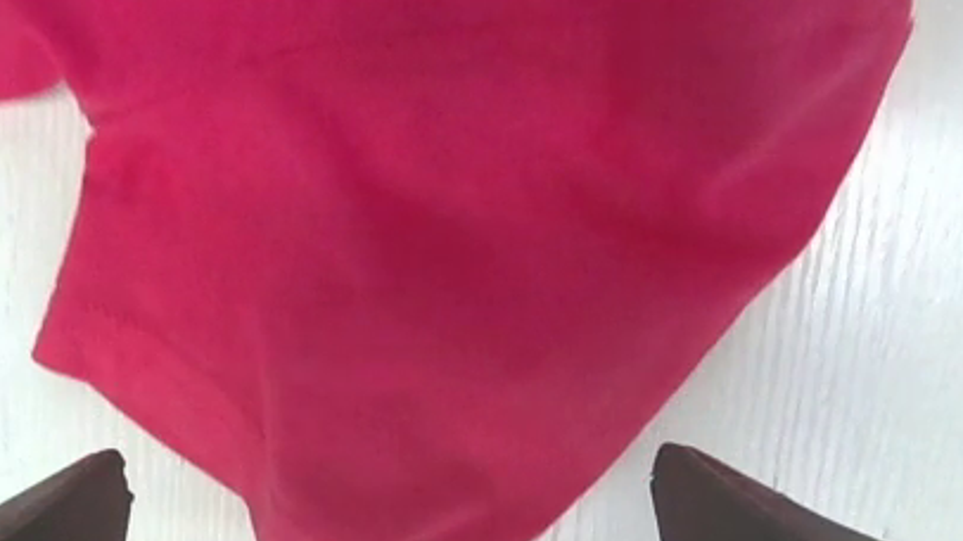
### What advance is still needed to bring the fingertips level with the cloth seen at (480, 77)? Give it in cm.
9.3 centimetres forward.

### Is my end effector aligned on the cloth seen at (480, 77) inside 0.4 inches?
no

